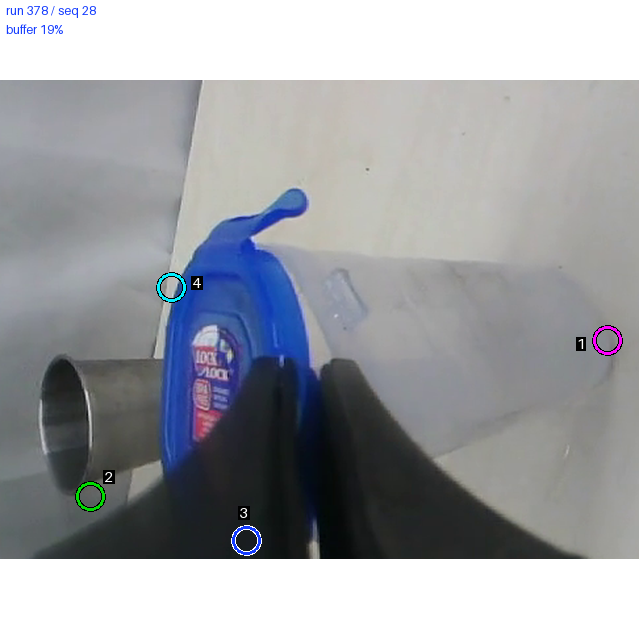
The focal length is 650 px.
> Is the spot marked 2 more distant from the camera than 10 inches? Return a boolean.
true
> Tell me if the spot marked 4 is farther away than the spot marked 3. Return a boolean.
true
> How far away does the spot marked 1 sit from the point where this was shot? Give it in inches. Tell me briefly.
Roughly 11.0 inches from the viewpoint.
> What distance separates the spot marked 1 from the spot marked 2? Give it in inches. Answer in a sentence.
It's about 19.1 inches.
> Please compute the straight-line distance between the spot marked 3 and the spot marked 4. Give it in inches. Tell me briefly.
roughly 20.5 inches
